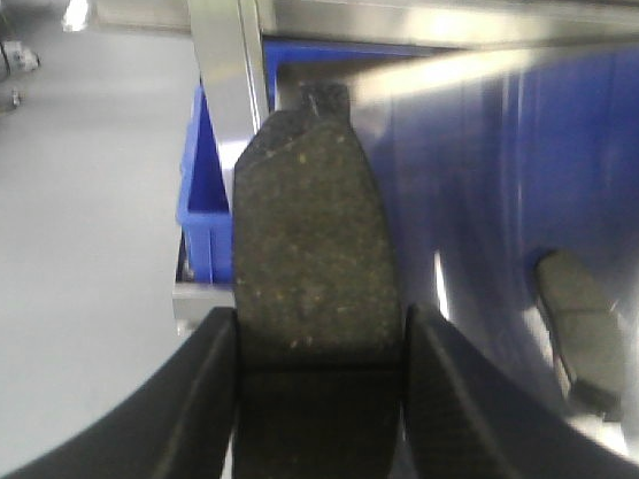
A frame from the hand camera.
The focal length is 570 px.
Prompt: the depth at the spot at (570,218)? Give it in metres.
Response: Approximately 0.399 metres.

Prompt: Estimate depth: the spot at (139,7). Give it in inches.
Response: Approximately 21.9 inches.

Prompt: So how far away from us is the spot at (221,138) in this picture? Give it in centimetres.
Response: Approximately 60.7 centimetres.

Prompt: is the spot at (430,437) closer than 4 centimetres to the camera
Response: No.

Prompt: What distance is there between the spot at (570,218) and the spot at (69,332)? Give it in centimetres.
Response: Approximately 114.1 centimetres.

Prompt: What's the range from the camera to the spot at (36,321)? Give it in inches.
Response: Approximately 50.6 inches.

